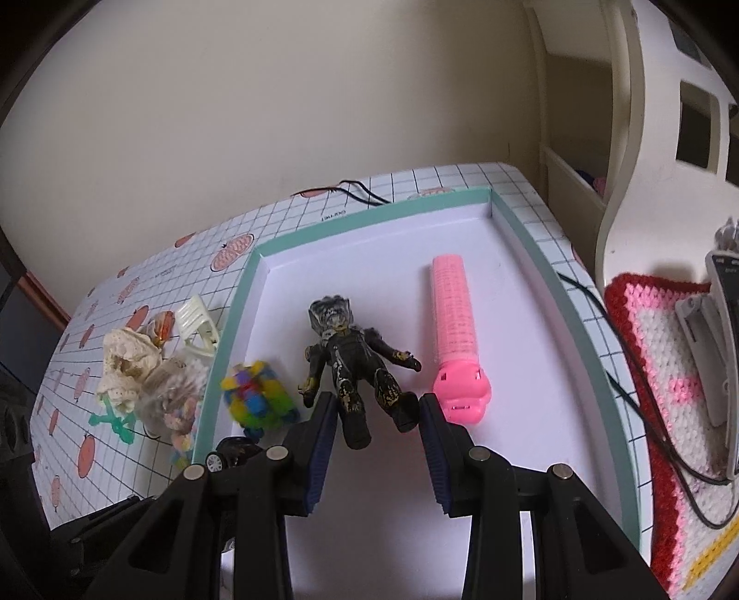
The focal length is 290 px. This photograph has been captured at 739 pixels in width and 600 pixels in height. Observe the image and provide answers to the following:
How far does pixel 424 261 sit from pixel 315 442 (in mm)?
169

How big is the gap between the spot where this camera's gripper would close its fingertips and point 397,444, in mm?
31

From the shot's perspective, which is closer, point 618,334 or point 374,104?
point 618,334

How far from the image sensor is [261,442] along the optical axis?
161 millimetres

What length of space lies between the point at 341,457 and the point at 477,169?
0.350 metres

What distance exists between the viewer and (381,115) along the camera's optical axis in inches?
13.16

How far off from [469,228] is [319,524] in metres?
0.245

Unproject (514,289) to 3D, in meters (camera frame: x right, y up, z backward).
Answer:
(0.097, 0.025, -0.180)

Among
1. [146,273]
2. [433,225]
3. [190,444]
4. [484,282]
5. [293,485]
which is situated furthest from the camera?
[146,273]

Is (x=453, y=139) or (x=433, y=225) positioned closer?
(x=433, y=225)

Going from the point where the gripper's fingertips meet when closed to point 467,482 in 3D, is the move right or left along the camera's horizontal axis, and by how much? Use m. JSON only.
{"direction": "right", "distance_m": 0.025}

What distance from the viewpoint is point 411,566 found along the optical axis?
0.330ft

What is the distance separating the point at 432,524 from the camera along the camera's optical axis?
11.2cm

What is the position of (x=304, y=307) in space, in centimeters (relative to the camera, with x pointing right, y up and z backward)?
(-5.6, 1.5, -22.1)

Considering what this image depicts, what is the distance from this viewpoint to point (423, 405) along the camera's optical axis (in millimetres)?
110

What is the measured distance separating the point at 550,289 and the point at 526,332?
0.031 m

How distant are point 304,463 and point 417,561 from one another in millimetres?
89

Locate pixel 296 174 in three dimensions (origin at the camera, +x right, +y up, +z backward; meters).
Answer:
(-0.133, 0.257, -0.420)

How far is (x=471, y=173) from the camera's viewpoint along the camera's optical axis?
30.1cm

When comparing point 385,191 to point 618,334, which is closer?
point 618,334

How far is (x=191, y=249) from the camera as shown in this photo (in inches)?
15.31

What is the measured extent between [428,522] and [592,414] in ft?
0.330

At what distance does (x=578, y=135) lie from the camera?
0.278 metres

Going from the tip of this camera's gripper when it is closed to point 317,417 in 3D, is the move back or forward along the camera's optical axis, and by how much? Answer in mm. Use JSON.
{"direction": "back", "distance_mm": 31}

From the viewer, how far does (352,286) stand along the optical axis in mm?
220

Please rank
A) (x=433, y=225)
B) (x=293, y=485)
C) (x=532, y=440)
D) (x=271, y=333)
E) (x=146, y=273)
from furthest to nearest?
(x=146, y=273), (x=433, y=225), (x=271, y=333), (x=532, y=440), (x=293, y=485)

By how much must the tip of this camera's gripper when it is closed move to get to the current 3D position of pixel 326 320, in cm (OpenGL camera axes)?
(-2.7, 3.9, -2.1)
